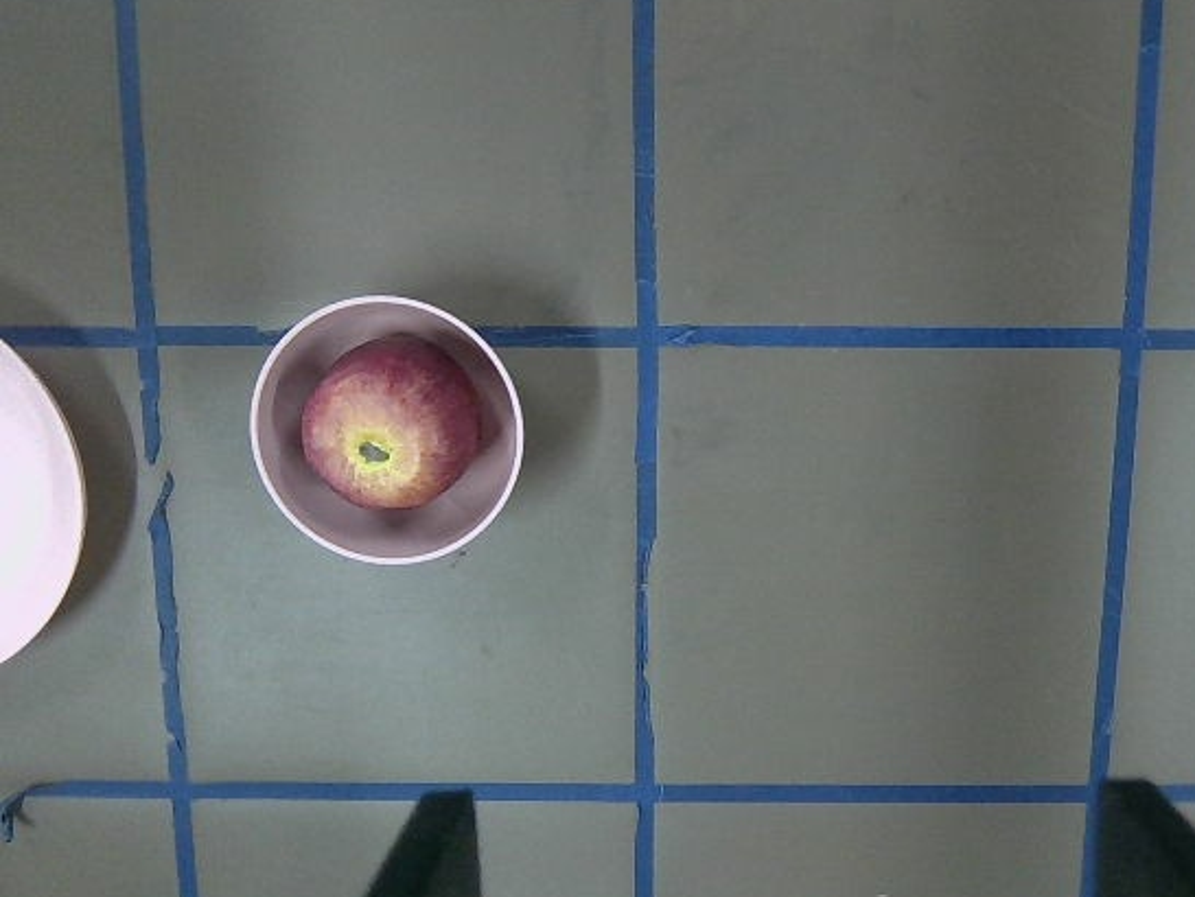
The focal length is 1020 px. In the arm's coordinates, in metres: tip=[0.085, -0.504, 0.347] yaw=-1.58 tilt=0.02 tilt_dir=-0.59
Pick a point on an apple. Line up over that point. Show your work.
Apple: at (390, 423)
Where the gripper would land: (729, 494)
Error right in the image ≈ -0.148 m
Error up in the image ≈ 0.044 m
Image right, in the arm's axes = (cos(yaw), sin(yaw)) = (cos(-1.58), sin(-1.58)) = (-0.009, -1.000)
Image up, in the arm's axes = (-sin(yaw), cos(yaw)) = (1.000, -0.009)
Move = error right × image right + error up × image up = -0.148 × (-0.009, -1.000) + 0.044 × (1.000, -0.009) = (0.045, 0.148) m
Goal = tip + move = (0.085, -0.504) + (0.045, 0.148) = (0.130, -0.356) m
Distance to move = √(0.045² + 0.148²) = 0.155 m
Already lined up (within 0.02 m)? 0.155 ≥ 0.02, so no
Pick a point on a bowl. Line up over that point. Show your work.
Bowl: at (377, 537)
Where the gripper would land: (729, 494)
Error right in the image ≈ -0.166 m
Error up in the image ≈ -0.012 m
Image right, in the arm's axes = (cos(yaw), sin(yaw)) = (cos(-1.58), sin(-1.58)) = (-0.009, -1.000)
Image up, in the arm's axes = (-sin(yaw), cos(yaw)) = (1.000, -0.009)
Move = error right × image right + error up × image up = -0.166 × (-0.009, -1.000) + (-0.012) × (1.000, -0.009) = (-0.011, 0.166) m
Goal = tip + move = (0.085, -0.504) + (-0.011, 0.166) = (0.074, -0.338) m
Distance to move = √((-0.011)² + 0.166²) = 0.166 m
Already lined up (within 0.02 m)? 0.166 ≥ 0.02, so no
